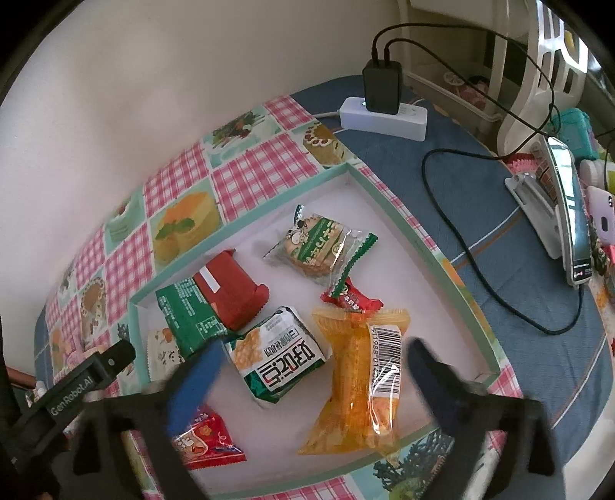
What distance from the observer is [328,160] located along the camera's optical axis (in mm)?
253

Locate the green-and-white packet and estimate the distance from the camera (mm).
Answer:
(276, 354), 156 mm

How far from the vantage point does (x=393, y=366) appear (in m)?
0.124

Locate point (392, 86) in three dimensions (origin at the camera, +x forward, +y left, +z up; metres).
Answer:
(0.191, -0.088, 0.203)

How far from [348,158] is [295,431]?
0.279 m

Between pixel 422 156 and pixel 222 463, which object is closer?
pixel 222 463

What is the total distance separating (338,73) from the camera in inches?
12.92

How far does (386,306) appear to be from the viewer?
0.587 ft

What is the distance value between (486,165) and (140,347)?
45.0 cm

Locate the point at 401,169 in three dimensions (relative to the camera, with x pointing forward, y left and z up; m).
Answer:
(0.229, -0.098, 0.111)

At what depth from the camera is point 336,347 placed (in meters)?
0.149

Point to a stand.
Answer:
(536, 213)

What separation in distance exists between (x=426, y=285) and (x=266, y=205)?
6.14 inches

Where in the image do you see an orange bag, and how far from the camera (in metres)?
[357, 384], 0.117 metres

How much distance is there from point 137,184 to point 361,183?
1.312 ft

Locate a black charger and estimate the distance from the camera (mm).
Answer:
(382,86), 195 mm

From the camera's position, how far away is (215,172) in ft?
0.933

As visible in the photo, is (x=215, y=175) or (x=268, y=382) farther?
(x=215, y=175)

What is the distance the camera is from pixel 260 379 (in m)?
0.149

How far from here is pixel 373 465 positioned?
0.135m

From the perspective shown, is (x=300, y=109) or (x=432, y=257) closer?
(x=432, y=257)
